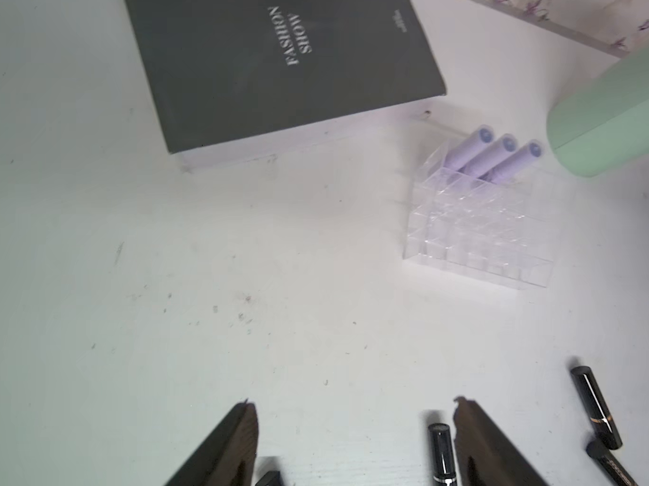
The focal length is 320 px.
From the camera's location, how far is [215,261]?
29.2 centimetres

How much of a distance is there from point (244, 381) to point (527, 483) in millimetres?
250

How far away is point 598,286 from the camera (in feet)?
1.181

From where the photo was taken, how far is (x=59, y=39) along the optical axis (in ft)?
0.996

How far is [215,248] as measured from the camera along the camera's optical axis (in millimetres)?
294

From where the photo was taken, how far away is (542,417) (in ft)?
1.041

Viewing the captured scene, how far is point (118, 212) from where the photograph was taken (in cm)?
28.6

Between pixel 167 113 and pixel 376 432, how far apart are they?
30.9 cm

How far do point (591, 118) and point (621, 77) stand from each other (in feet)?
0.145

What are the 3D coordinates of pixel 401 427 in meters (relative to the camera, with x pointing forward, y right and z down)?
(0.292, 0.072, 0.160)

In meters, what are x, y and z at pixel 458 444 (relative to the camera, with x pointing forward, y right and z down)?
(0.091, 0.040, 0.056)

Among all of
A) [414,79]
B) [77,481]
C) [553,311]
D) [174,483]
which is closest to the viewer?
[174,483]

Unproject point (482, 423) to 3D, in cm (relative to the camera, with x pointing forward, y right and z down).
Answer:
(7.8, 4.1, 4.3)

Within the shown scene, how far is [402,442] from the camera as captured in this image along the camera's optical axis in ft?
0.952

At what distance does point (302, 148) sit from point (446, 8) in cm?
27.8

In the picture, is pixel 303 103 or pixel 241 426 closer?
pixel 241 426

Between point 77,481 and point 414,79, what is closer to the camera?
point 77,481

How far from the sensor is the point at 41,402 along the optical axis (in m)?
0.255

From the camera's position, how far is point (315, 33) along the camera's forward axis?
30.4cm

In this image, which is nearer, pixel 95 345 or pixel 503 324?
pixel 95 345

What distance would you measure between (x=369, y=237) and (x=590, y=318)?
0.287 metres

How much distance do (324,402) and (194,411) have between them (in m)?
0.105

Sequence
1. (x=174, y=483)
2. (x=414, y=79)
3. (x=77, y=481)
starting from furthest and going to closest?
(x=414, y=79) > (x=77, y=481) > (x=174, y=483)
